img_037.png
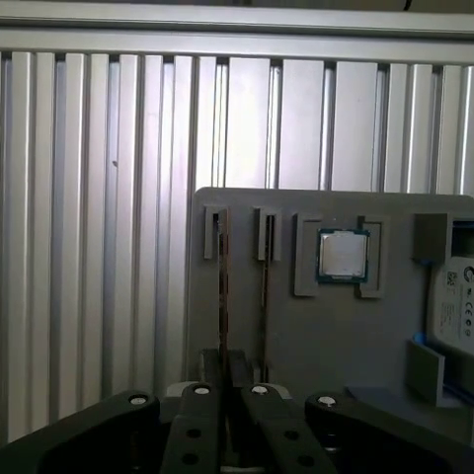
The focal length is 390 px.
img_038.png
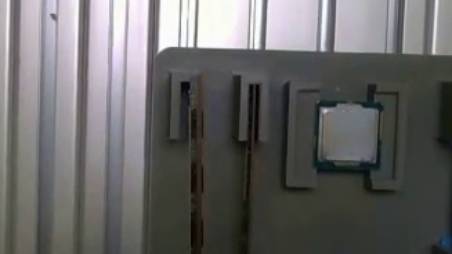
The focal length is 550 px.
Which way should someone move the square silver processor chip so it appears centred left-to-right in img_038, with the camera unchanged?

Left.

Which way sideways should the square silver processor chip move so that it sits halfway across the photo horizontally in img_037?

Left.

